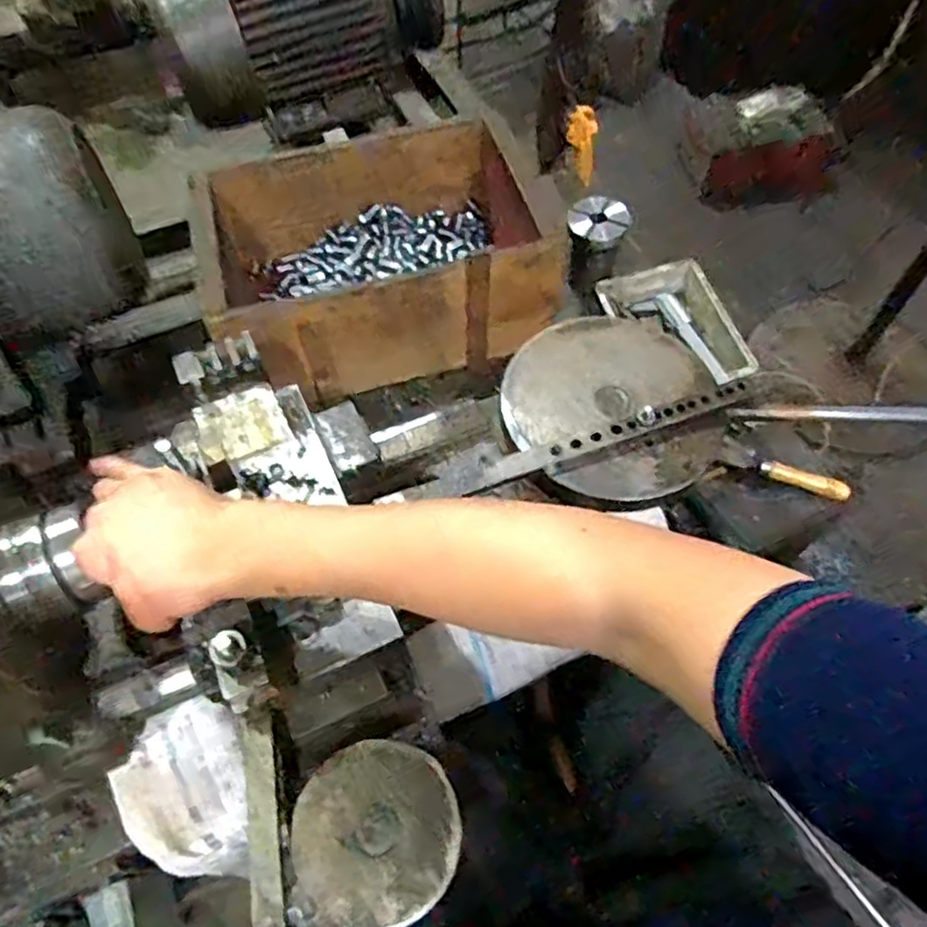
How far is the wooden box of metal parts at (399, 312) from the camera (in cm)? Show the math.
Edge pixels: (200, 299), (564, 228)
Actual size ≈ 41.8 cm
Apparent size = √((564 - 200)² + (299 - 228)²) = 371 px
Focal length ≈ 680 px
Distance = focal length · actual size / apparent size = 680 · 41.8 / 371 = 76.6 cm
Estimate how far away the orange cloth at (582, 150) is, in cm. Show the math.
Edge pixels: (588, 105), (583, 185)
Actual size ≈ 11.2 cm
Apparent size = √((588 - 583)² + (185 - 105)²) = 80 px
Distance = focal length · actual size / apparent size = 680 · 11.2 / 80 = 95.2 cm
